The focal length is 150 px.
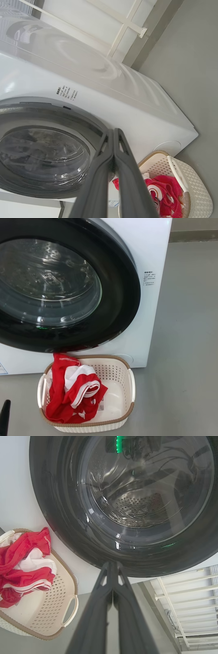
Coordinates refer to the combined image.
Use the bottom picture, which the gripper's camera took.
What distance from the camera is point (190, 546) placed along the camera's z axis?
0.388 m

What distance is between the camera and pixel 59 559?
20.81 inches

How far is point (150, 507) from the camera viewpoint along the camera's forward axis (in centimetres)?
40.7

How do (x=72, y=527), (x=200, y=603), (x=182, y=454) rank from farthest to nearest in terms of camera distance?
(x=200, y=603) > (x=72, y=527) > (x=182, y=454)

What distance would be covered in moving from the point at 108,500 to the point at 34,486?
19.2 centimetres

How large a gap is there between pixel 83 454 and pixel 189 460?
0.773 ft

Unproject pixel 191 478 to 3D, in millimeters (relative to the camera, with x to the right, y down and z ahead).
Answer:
(191, -153, 335)

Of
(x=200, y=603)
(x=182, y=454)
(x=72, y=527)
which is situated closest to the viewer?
(x=182, y=454)

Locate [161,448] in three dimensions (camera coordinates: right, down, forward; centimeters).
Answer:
(11.7, -21.4, 32.9)

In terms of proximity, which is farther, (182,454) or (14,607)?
(14,607)

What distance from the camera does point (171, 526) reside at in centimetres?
40.4

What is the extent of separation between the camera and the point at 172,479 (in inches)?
13.89

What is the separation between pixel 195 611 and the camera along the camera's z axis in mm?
1873

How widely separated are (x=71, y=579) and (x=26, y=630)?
9.00 inches

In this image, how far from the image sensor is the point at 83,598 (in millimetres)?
780

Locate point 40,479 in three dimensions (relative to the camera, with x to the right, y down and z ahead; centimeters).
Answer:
(-16.1, -15.6, 35.9)

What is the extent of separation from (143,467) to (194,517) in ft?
0.586

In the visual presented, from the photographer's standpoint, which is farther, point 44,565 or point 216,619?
point 216,619

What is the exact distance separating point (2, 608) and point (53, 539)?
261 millimetres

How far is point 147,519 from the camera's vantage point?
1.396 ft

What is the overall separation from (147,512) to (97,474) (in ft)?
0.548

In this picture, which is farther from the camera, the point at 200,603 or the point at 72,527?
the point at 200,603

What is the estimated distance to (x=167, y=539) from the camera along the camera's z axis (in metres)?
0.411
